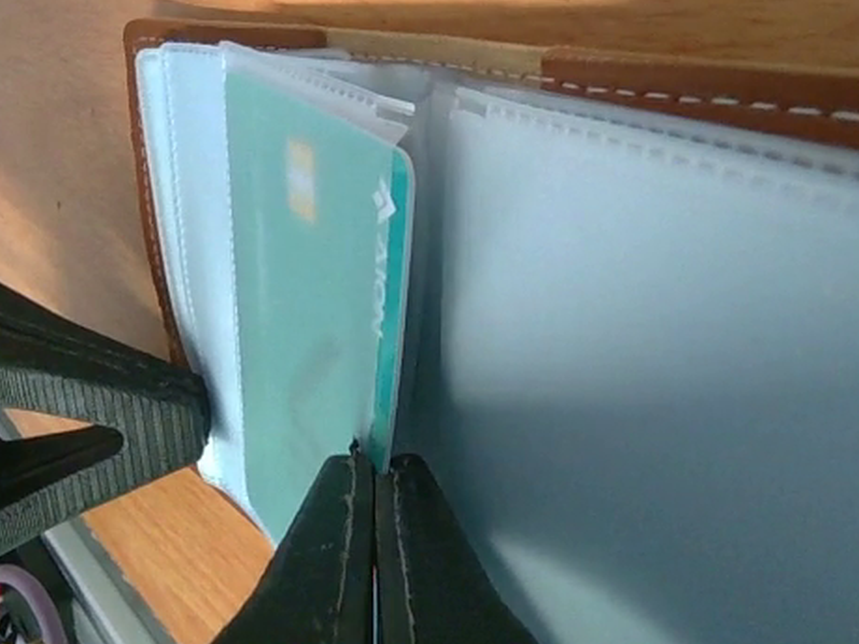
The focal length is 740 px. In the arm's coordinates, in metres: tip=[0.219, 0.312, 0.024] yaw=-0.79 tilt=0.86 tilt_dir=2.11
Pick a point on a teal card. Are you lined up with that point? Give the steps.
Teal card: pixel (320, 187)
Where the gripper would land if lowered vertically: (462, 447)
Gap right in the picture ≈ -0.013 m
Gap up in the picture ≈ 0.038 m
Picture right, in the arm's axes = (cos(yaw), sin(yaw)) = (cos(-0.79), sin(-0.79)) = (0.704, -0.710)
Picture up, in the arm's axes = (-sin(yaw), cos(yaw)) = (0.710, 0.704)
Move = gap right × picture right + gap up × picture up = -0.013 × (0.704, -0.710) + 0.038 × (0.710, 0.704) = (0.018, 0.036) m
Goal = tip + move = (0.219, 0.312) + (0.018, 0.036) = (0.237, 0.348) m
Length of the move = √(0.018² + 0.036²) = 0.040 m
Lined up (within 0.02 m)? 0.040 ≥ 0.02, so no
